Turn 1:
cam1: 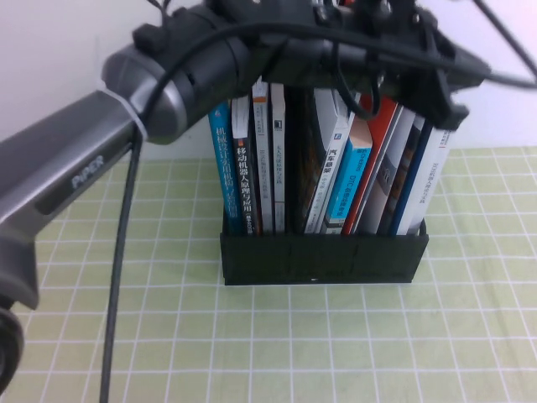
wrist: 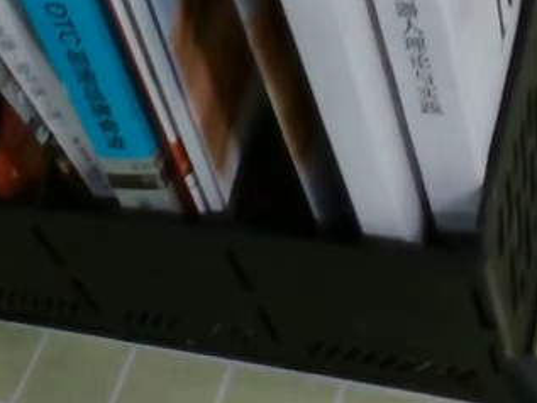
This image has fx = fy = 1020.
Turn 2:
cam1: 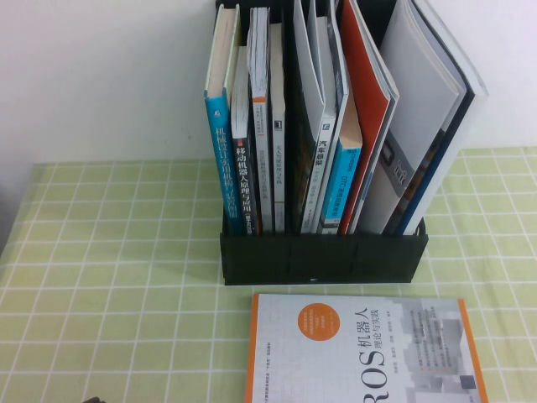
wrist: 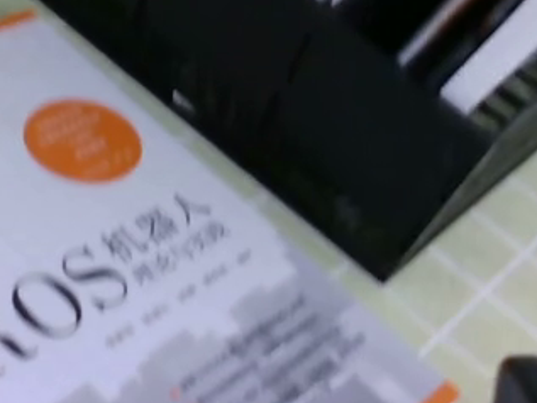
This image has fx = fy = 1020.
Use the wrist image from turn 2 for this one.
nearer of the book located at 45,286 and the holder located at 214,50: The book
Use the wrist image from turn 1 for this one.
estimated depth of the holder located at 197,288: 0.383 metres
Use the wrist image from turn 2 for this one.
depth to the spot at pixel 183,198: 0.436 metres
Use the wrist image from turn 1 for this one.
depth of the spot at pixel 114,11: 0.283 metres
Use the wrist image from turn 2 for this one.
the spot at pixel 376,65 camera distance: 0.409 metres
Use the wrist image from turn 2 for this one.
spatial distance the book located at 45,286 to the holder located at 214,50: 0.143 metres
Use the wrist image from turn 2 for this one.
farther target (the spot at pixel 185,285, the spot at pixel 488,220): The spot at pixel 488,220
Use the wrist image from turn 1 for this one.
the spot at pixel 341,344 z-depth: 0.387 metres
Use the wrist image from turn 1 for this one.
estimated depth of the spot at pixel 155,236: 0.358 metres
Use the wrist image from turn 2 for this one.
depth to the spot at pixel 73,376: 0.358 metres
